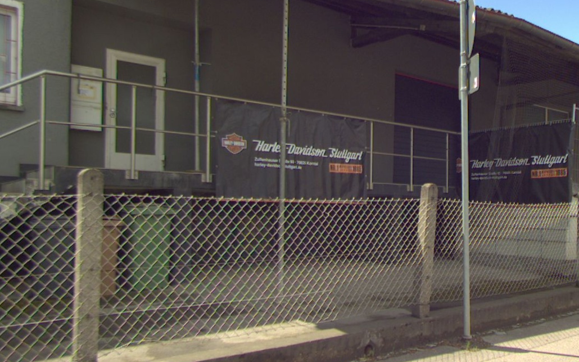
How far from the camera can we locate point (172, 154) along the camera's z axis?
10.0 metres

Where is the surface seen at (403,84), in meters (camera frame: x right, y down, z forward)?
(2.67, -2.16, 12.81)

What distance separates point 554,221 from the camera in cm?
898

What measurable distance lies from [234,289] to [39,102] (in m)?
3.79

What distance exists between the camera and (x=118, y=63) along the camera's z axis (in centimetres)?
1116

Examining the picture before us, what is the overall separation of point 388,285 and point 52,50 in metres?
5.74

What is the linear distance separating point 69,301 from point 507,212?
7.18m

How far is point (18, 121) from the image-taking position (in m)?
8.37

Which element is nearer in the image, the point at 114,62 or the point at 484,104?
the point at 114,62

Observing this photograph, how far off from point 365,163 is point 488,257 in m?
3.06

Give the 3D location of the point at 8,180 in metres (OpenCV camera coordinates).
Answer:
(-3.73, 0.01, 8.27)

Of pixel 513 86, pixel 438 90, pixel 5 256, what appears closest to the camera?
pixel 5 256

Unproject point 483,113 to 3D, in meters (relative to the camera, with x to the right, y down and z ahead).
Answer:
(5.01, -1.70, 13.89)

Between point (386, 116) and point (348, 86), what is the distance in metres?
1.14

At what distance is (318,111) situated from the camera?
905 centimetres

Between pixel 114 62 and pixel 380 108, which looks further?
pixel 380 108

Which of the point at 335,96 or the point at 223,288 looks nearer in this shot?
the point at 223,288

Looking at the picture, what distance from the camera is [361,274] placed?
8.71 metres

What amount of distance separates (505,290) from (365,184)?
323 cm

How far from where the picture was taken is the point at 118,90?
36.3 feet

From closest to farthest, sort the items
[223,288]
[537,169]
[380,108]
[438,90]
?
[223,288], [537,169], [380,108], [438,90]

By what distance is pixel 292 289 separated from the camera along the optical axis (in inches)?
287

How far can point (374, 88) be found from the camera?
11850mm
